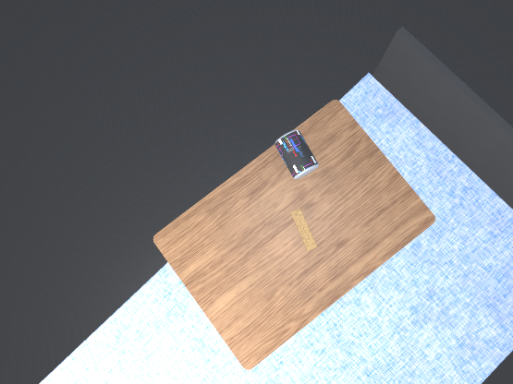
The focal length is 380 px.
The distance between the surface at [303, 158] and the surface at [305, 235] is 8 inches.
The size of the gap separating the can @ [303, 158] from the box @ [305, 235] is 3 inches.
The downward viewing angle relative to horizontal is 83°.
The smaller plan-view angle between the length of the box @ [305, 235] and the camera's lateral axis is 67°.
